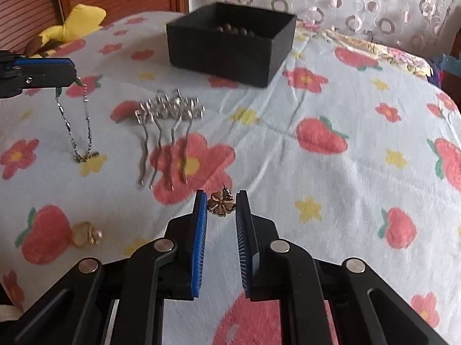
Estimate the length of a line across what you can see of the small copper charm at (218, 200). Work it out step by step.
Actual size ~ 1.3 cm
Edge pixels: (214, 192), (227, 214)
Size in pixels = sqrt((227 - 214)**2 + (214 - 192)**2) = 26 px
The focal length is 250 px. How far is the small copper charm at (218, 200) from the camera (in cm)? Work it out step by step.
Depth = focal length * actual size / size in pixels = 250 * 1.3 / 26 = 12.5 cm
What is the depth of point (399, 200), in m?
0.153
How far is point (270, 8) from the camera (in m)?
1.930
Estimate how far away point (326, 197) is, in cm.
16.1
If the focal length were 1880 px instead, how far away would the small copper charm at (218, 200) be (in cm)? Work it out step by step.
Depth = focal length * actual size / size in pixels = 1880 * 1.3 / 26 = 94.0 cm
